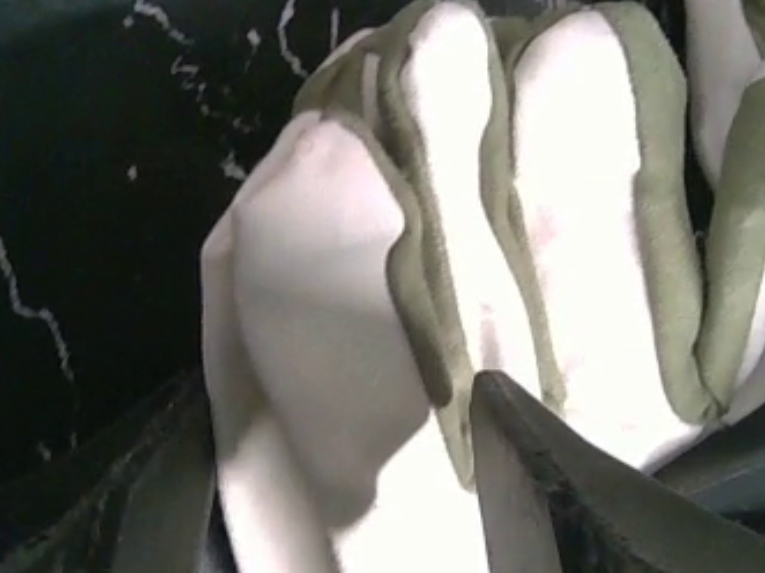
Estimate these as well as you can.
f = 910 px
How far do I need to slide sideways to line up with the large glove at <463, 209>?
right by 1.9 cm
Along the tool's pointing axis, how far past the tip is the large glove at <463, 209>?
approx. 1.8 cm
